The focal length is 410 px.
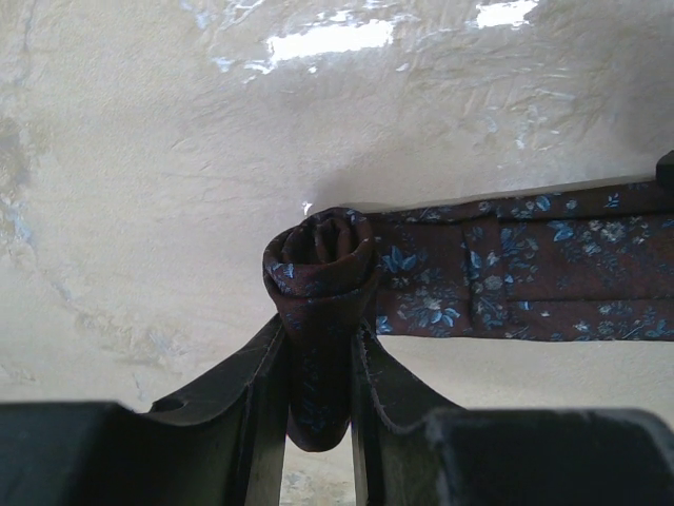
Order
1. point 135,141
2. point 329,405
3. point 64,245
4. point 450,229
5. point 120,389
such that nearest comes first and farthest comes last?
1. point 329,405
2. point 450,229
3. point 135,141
4. point 64,245
5. point 120,389

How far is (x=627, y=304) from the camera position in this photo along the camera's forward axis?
16.1cm

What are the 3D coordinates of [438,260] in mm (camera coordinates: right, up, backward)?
(40, -2, -175)

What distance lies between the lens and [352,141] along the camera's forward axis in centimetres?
17.2

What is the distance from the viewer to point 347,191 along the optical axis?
0.182 meters

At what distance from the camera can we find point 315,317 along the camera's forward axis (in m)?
0.118

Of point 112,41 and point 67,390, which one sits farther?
point 67,390

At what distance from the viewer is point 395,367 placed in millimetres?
95

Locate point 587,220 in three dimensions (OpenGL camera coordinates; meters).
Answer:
(0.093, 0.014, -0.155)

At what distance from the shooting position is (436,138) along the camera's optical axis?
0.163 m

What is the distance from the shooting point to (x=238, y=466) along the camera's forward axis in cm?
6.8

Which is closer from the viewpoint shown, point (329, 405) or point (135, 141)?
point (329, 405)

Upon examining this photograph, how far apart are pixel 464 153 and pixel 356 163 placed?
0.147 ft

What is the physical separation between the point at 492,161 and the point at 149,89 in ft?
0.510

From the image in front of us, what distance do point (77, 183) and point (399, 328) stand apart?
7.41 inches

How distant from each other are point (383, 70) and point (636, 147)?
96mm

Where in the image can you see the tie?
(506, 279)

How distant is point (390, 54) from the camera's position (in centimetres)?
15.5
